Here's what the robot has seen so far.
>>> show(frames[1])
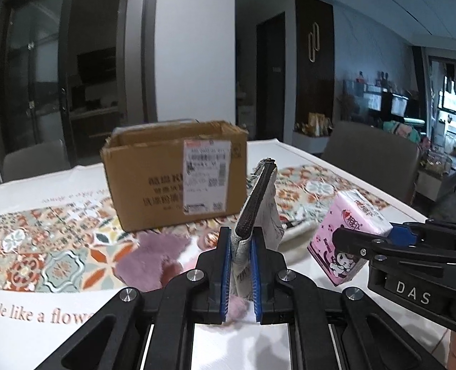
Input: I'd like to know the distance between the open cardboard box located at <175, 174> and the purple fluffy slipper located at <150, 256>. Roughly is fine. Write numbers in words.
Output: one hundred thirty-six millimetres
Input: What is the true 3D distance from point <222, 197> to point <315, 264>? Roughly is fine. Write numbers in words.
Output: one hundred eighty-nine millimetres
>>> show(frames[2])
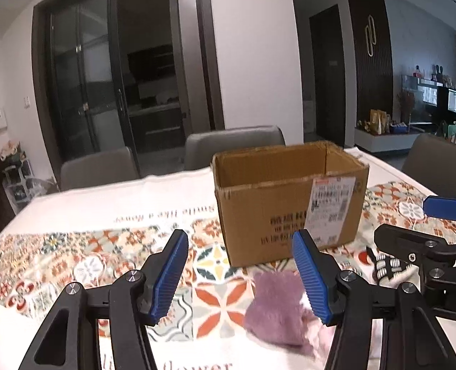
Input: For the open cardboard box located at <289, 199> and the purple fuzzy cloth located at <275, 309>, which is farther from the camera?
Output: the open cardboard box
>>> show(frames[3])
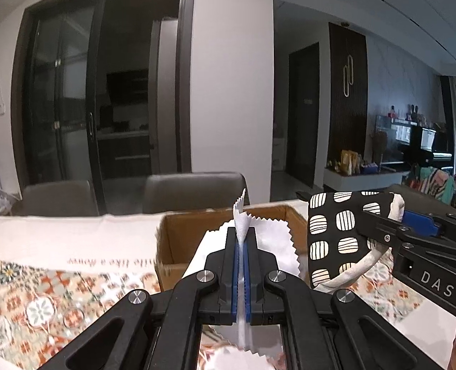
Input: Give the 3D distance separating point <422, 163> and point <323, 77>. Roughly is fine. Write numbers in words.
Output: two thousand three hundred sixty-four millimetres
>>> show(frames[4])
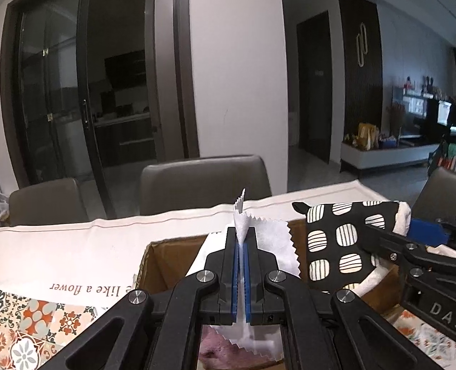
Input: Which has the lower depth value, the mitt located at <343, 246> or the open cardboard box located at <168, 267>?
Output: the mitt
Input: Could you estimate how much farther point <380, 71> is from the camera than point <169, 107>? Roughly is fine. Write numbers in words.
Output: six hundred forty-seven millimetres
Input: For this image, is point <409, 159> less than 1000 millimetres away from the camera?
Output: no
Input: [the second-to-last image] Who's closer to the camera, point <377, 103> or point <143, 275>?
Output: point <143, 275>
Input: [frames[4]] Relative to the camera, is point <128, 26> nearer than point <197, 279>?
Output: no
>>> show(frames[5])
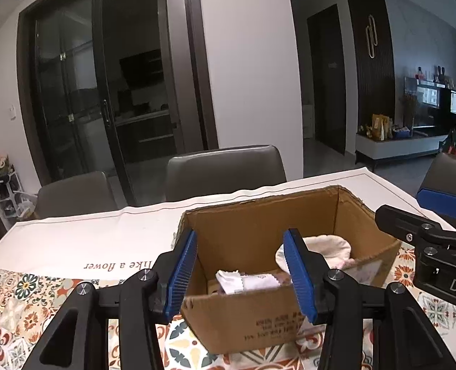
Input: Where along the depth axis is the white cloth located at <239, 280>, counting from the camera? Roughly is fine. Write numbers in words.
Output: two hundred sixty-five millimetres
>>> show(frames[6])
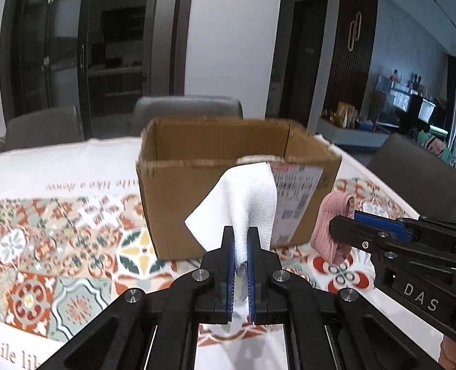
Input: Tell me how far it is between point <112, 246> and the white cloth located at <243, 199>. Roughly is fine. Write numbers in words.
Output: two hundred fifty-one millimetres
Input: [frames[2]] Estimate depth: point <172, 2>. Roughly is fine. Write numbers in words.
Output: one thousand two hundred sixty-two millimetres
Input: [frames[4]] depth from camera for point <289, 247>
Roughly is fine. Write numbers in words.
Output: one hundred thirty millimetres
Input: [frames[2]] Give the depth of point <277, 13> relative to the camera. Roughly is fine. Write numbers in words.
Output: one thousand one hundred sixty-one millimetres
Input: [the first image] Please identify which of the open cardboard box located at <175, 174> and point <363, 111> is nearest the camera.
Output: the open cardboard box located at <175, 174>
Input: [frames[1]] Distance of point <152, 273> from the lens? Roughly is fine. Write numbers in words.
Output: two hundred twenty-seven millimetres
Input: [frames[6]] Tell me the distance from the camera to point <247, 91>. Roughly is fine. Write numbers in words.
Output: one thousand four hundred twenty millimetres
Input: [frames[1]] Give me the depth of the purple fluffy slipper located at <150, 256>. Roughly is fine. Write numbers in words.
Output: two hundred forty-nine millimetres
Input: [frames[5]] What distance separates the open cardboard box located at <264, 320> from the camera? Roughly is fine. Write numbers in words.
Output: one hundred eighty-seven millimetres
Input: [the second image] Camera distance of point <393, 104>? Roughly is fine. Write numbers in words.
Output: two thousand two hundred twenty-three millimetres
